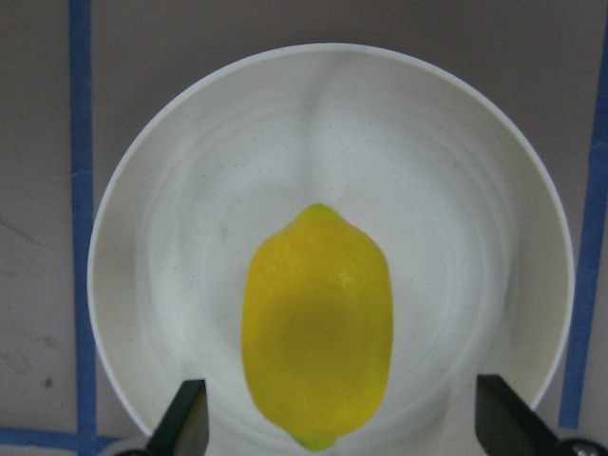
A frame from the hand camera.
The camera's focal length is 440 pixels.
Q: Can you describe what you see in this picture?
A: I see a yellow lemon in a round white dish on a greyish surface marked with blue lines, with two dark gripper fingers at the bottom of the view.
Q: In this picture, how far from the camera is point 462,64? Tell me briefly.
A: Point 462,64 appears at a camera distance of 19.1 cm.
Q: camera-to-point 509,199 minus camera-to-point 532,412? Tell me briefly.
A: Seen from the camera, point 509,199 lies further off than point 532,412 by about 6.9 cm.
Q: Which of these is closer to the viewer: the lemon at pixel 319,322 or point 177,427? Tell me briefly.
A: Comparing the lemon at pixel 319,322 with point 177,427, the nearer to the camera is point 177,427.
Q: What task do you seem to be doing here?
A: I may be about to pick up the lemon from the white dish, or have just placed it there.
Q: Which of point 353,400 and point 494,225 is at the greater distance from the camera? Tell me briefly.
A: Between point 494,225 and point 353,400, the one that lies farther from the camera is point 494,225.
